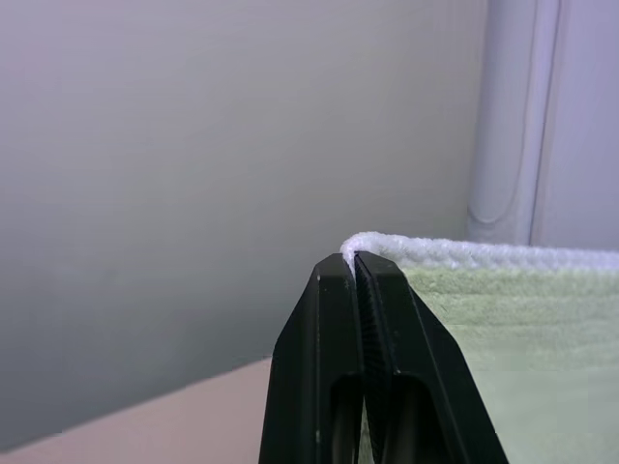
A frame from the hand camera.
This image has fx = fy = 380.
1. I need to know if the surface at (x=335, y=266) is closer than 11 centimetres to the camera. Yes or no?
Yes.
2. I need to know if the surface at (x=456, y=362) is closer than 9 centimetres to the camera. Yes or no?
Yes.
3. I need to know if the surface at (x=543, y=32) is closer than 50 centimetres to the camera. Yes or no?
No.
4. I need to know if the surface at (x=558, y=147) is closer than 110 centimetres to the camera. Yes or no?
Yes.
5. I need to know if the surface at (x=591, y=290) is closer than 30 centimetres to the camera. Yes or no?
Yes.
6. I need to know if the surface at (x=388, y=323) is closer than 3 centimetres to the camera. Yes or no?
No.
